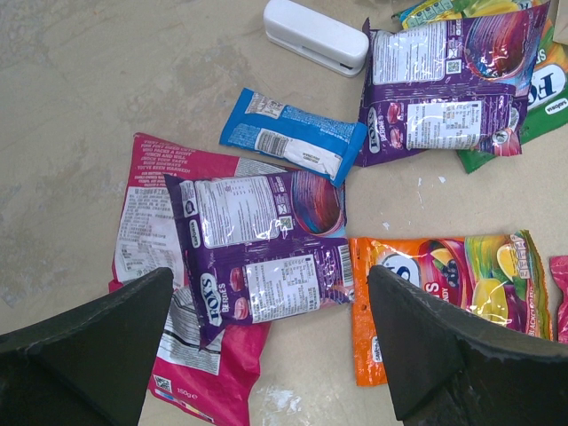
Comparing how far the surface at [205, 79] and the pink packet @ [143, 231] are from the camera, the farther is the surface at [205, 79].
From the viewpoint of this photo, the surface at [95, 394] is 8.7 cm away.
The distance between the lens and the purple packet @ [261, 252] is 28.4 cm.
In the comparison between the surface at [175, 82] and the surface at [173, 264], the closer to the camera is the surface at [173, 264].
Looking through the camera, the blue packet @ [293, 138] is about 31.7 cm away.
A string stretched from the purple packet @ [261, 252] to the blue packet @ [293, 138] would measure 11.0 cm.
The camera is separated from the surface at [59, 200] by 35.6 cm.
From the lens, the surface at [485, 406] is about 6.4 cm away.
